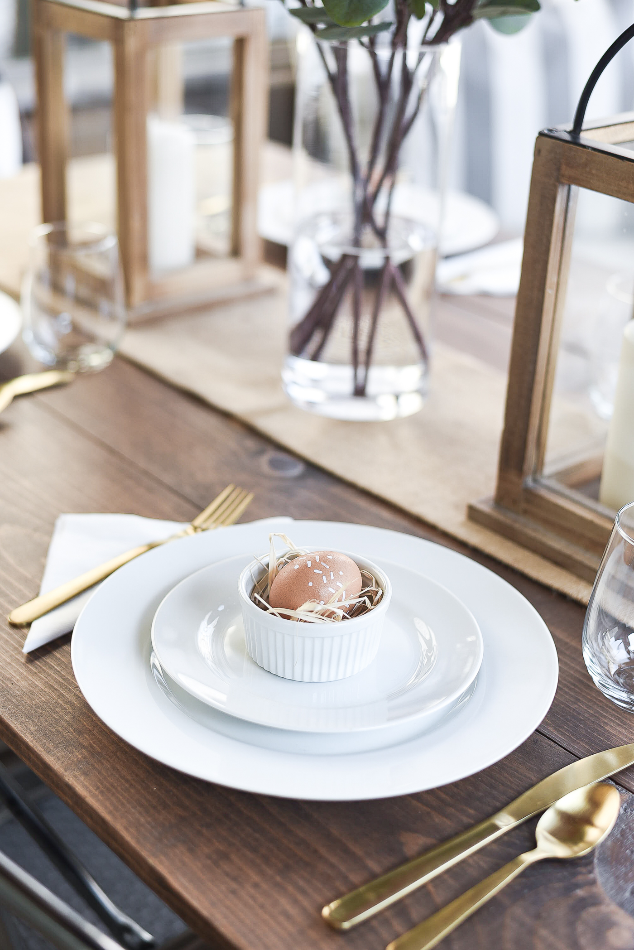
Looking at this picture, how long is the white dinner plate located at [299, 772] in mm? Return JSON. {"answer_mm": 244}
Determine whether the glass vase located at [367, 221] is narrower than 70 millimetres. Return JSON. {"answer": false}
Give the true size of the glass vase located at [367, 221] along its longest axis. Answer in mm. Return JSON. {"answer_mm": 279}
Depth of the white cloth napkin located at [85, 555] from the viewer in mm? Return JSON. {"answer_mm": 881}
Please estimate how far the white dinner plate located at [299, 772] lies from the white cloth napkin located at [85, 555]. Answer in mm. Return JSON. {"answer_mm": 238}
